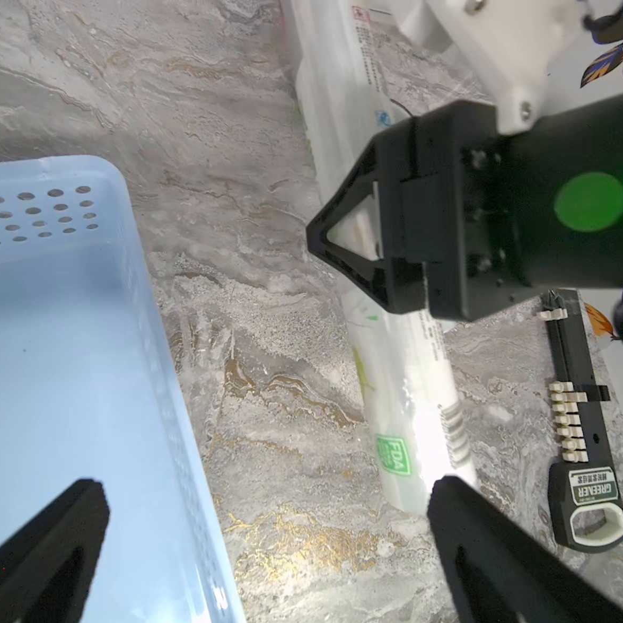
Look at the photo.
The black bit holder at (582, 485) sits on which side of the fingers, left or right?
right
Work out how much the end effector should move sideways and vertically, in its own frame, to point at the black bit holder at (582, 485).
right 323 millimetres / down 238 millimetres
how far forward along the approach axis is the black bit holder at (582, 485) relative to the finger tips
183 millimetres
